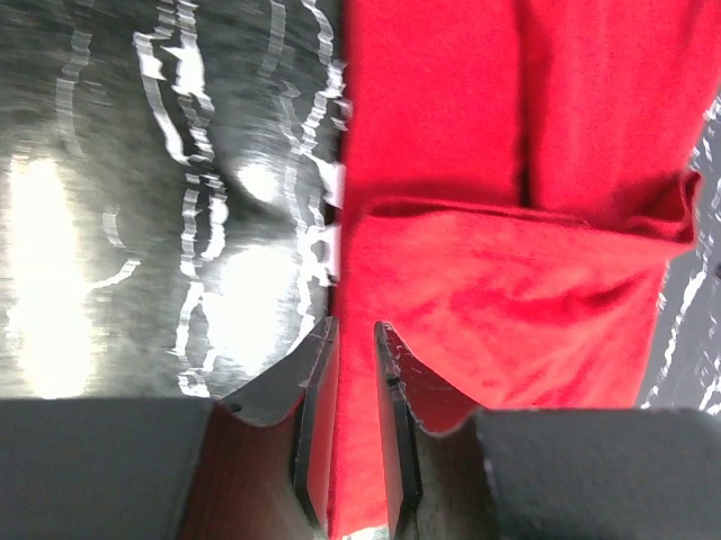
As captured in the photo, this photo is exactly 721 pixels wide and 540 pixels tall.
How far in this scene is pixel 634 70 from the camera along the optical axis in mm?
232

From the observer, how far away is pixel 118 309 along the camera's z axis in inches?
7.03

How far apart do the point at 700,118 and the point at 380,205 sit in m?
0.221

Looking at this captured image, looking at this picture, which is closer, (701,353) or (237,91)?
(237,91)

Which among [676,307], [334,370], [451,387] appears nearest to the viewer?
[451,387]

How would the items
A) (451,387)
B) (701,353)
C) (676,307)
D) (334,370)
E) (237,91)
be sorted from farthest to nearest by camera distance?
(701,353), (676,307), (237,91), (334,370), (451,387)

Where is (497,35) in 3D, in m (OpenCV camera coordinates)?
(0.061, -0.108, 0.197)

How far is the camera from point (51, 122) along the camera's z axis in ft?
0.484

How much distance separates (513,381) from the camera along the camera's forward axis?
0.268m

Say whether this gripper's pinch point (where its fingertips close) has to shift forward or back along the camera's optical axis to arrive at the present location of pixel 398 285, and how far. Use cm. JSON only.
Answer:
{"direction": "forward", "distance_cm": 6.1}

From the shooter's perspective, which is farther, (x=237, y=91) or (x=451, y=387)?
(x=237, y=91)

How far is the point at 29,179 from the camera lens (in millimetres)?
151

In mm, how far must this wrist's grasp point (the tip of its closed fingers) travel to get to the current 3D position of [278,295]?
68

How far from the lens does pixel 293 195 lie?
19.1 centimetres

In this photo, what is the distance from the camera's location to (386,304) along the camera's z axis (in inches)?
8.35

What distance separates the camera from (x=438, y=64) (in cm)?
19.1

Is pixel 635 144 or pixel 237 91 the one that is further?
pixel 635 144

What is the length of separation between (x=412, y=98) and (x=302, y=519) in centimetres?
16.9

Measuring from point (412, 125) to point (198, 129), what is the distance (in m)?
0.090

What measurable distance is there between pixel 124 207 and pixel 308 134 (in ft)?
0.255

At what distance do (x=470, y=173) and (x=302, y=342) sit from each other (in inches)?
5.25

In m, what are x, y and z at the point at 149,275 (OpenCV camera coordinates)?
(-0.087, 0.000, 0.178)

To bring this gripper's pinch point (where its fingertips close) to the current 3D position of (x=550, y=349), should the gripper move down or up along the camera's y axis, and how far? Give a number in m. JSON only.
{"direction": "down", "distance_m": 0.026}

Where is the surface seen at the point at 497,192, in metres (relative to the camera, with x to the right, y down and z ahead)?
(0.068, -0.041, 0.220)

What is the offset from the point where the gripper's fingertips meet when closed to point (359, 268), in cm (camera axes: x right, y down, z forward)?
(0.1, -2.2, 5.1)

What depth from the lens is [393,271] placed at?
206mm

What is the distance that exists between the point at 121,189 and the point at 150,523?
0.160m
